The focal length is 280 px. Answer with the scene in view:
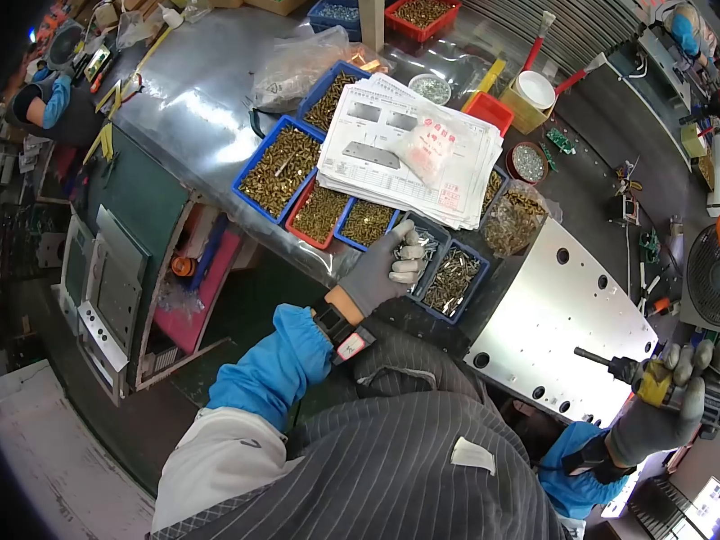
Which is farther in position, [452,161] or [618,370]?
[452,161]

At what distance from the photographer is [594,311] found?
1.281 ft

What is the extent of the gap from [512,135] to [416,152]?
0.937ft

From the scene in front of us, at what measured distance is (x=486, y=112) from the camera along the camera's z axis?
1.687 feet

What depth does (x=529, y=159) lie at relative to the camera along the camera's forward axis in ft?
1.648

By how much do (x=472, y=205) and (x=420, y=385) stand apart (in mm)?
339

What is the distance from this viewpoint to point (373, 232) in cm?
52.1

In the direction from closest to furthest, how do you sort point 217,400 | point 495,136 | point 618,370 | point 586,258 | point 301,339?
point 618,370, point 217,400, point 301,339, point 586,258, point 495,136

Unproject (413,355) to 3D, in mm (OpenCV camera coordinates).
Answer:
(76, 125, 383)

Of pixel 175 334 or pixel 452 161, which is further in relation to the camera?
pixel 175 334

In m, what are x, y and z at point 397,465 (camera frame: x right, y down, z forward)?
(0.026, 0.150, 0.172)

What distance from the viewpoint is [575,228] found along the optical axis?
1.657 ft

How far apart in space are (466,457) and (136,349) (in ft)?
3.037

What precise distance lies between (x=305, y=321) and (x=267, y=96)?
1.567ft

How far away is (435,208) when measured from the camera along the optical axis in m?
0.485

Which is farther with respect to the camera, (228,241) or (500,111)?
(228,241)

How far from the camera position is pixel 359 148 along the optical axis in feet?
1.548

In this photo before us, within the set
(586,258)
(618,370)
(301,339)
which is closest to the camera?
(618,370)

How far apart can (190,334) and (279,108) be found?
946 millimetres

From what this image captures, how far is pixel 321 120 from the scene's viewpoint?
521mm

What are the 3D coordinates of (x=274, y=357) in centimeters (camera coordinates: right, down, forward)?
(-11.3, 11.3, 33.4)

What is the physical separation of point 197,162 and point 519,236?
796mm

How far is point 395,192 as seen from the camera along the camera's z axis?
485 mm
